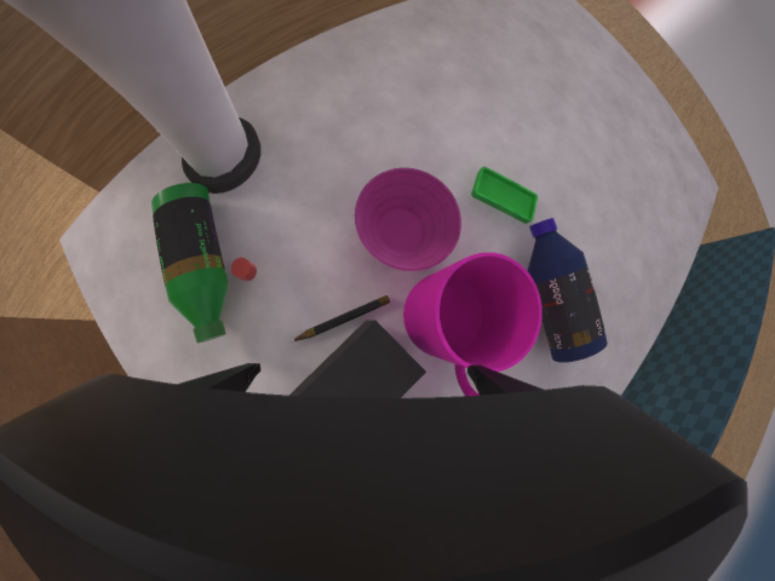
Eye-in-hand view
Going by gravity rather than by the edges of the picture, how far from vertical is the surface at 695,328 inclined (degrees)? 0
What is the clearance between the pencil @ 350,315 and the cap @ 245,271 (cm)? 7.3
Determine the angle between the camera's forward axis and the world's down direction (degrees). 10
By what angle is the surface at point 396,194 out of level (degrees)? 59
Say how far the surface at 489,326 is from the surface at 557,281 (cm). 8.3
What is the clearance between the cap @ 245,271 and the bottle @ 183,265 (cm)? 0.6
